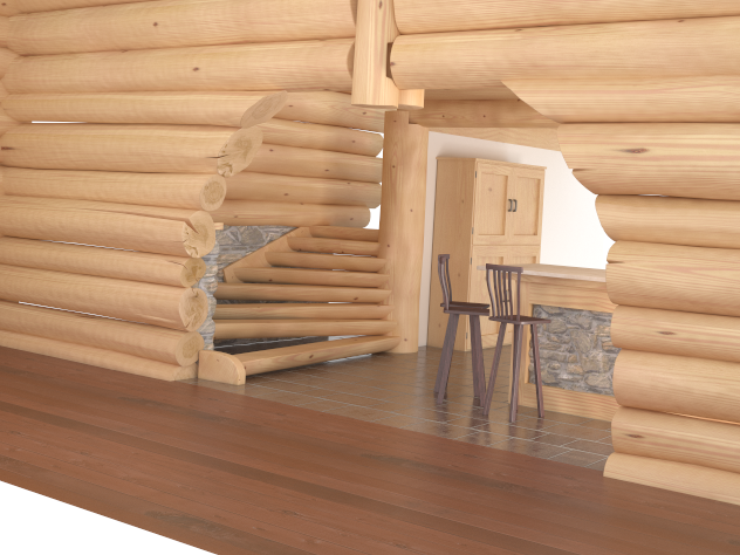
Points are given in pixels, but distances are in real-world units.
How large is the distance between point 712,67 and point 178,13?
5267 mm

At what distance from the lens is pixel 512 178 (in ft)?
44.2

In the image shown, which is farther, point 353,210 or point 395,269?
point 353,210

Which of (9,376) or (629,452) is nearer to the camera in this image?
(629,452)

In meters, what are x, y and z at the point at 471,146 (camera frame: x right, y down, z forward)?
(1.35, -1.74, 13.74)

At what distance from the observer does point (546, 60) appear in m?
7.49

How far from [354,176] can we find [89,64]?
4119 mm

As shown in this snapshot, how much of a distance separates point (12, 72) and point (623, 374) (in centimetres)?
776

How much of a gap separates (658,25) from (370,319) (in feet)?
20.6

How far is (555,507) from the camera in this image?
6.41 meters

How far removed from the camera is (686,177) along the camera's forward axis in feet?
22.4

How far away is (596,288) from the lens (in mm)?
9056

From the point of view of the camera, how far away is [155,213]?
33.4 ft

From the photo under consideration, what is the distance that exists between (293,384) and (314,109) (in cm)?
416

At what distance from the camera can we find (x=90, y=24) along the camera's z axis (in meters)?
10.7

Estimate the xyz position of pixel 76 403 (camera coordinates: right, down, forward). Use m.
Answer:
(-2.42, 1.03, 8.81)

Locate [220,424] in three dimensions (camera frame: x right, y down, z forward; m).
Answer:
(-1.16, 1.14, 8.27)

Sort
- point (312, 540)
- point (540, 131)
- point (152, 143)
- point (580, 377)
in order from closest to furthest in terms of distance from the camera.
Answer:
1. point (312, 540)
2. point (580, 377)
3. point (152, 143)
4. point (540, 131)

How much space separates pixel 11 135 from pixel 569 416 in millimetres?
6842

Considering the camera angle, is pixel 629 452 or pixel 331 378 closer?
pixel 629 452

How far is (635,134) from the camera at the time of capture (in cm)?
707

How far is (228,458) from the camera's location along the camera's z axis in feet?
23.8

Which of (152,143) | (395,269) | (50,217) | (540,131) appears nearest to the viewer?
(152,143)
